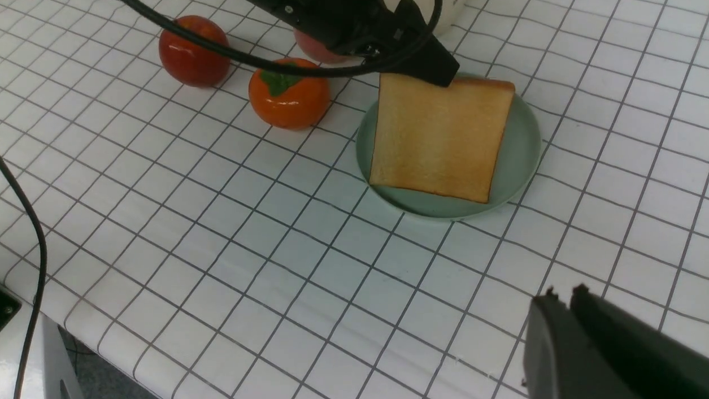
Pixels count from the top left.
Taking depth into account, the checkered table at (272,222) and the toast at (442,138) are 19 centimetres apart.
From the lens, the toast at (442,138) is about 49 centimetres away.
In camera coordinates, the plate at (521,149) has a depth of 52 centimetres.
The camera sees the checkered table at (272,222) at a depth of 53 centimetres.
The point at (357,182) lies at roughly 54 centimetres from the camera.
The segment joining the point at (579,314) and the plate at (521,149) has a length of 44 centimetres.
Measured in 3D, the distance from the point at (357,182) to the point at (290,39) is 24 centimetres.
